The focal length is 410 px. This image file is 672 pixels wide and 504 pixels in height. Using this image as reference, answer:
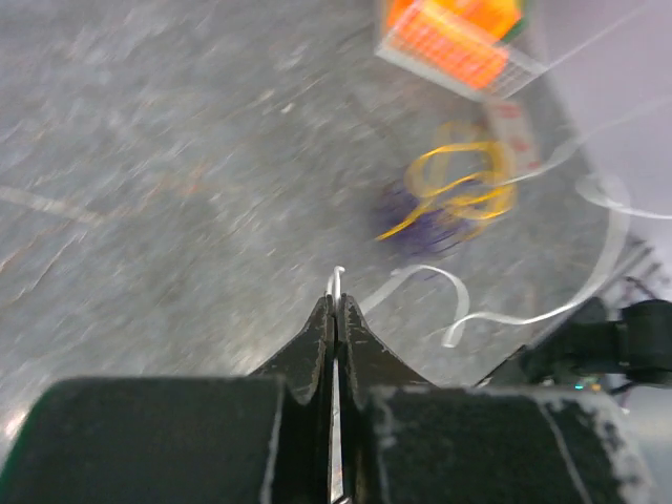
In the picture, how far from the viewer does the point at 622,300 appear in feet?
2.041

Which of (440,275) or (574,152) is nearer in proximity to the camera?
(440,275)

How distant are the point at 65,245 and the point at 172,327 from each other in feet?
0.322

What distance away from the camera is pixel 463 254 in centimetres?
49.0

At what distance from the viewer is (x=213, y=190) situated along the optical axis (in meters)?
0.365

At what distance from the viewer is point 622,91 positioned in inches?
25.16

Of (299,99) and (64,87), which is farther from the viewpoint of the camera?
(299,99)

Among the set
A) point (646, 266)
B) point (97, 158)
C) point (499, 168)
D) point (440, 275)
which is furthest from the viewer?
point (646, 266)

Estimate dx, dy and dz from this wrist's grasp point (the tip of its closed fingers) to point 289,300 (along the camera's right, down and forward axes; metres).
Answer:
(-0.046, 0.024, 0.224)

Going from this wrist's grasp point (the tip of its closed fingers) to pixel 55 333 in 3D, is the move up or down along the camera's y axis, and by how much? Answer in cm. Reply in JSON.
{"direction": "down", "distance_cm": 3.7}

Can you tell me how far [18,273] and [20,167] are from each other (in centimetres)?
8.0

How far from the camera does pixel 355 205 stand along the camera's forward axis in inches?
17.05

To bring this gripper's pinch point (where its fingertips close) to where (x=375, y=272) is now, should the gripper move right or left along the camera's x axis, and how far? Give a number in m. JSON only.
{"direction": "right", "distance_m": 0.036}

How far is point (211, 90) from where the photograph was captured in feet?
1.272

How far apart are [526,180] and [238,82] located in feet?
1.350

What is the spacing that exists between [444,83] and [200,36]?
31.6cm

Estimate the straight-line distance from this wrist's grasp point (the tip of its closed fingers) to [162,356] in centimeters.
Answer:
22.2

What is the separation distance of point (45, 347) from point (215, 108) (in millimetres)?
242

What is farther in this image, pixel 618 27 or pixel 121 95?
pixel 618 27

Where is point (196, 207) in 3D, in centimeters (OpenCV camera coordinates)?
(-12.6, -3.9, 35.4)

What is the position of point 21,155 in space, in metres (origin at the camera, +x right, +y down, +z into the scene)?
(-0.238, -0.072, 0.302)

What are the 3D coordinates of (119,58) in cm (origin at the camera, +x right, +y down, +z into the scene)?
(-19.4, -16.9, 35.4)

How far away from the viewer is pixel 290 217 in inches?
15.50

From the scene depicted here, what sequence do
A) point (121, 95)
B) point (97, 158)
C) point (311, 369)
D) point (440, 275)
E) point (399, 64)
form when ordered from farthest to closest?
point (399, 64), point (440, 275), point (121, 95), point (97, 158), point (311, 369)

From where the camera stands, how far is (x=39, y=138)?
1.018 ft

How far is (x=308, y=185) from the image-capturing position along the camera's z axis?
41.2 centimetres

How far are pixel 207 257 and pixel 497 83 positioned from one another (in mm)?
446
